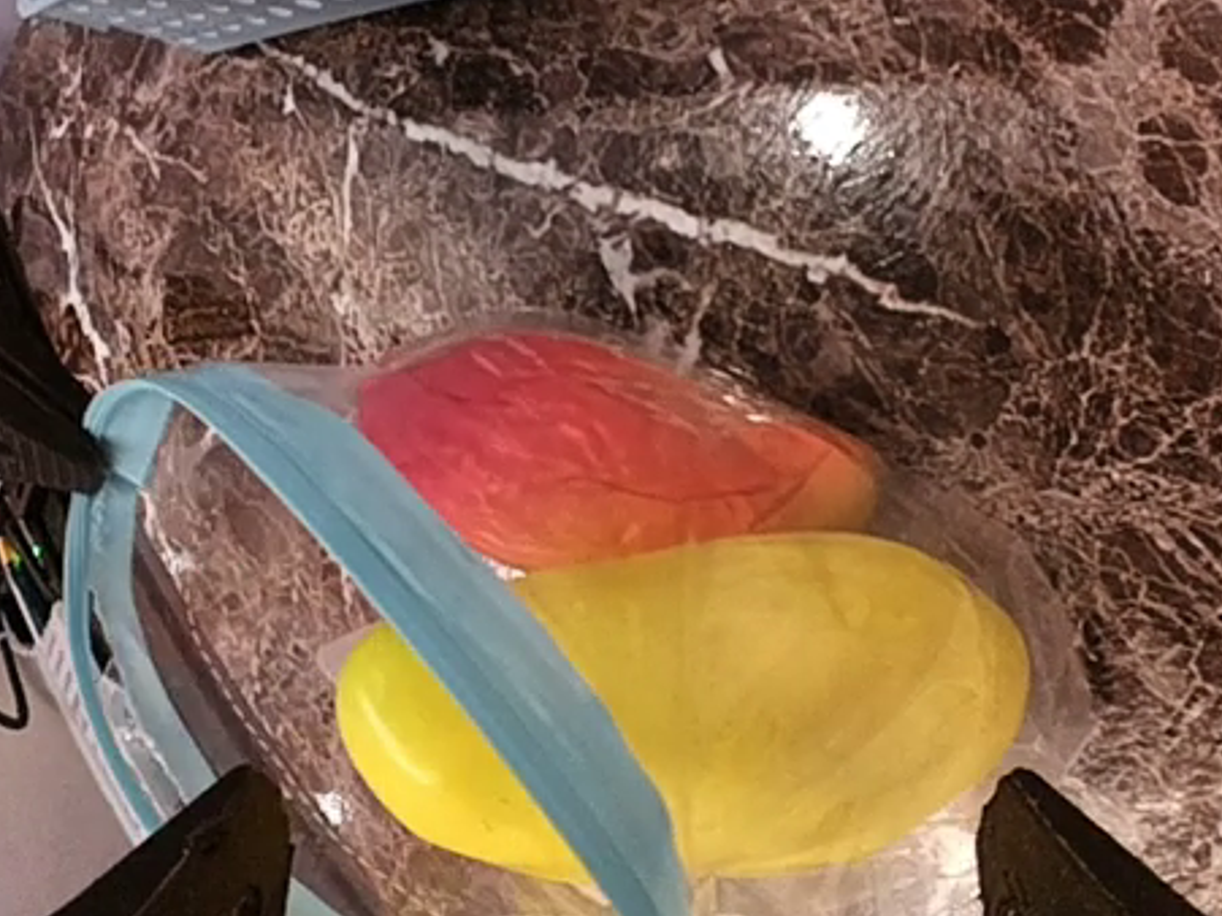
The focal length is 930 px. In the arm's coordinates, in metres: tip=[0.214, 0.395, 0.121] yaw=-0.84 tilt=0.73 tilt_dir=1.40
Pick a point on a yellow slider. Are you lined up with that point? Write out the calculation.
Yellow slider: at (808, 689)
Where the gripper would land if it went straight down: (674, 802)
Gap right in the image: about 0.006 m
Gap up in the image: about 0.008 m
Image right, in the arm's axes = (cos(yaw), sin(yaw)) = (cos(-0.84), sin(-0.84)) = (0.667, -0.745)
Image up, in the arm's axes = (-sin(yaw), cos(yaw)) = (0.745, 0.667)
Move = gap right * image right + gap up * image up = 0.006 * (0.667, -0.745) + 0.008 * (0.745, 0.667) = (0.010, 0.001) m
Target = tip + move = (0.214, 0.395) + (0.010, 0.001) = (0.224, 0.396) m
Distance to move = sqrt(0.010^2 + 0.001^2) = 0.010 m
Lined up (within 0.02 m)? 0.010 < 0.02, so yes
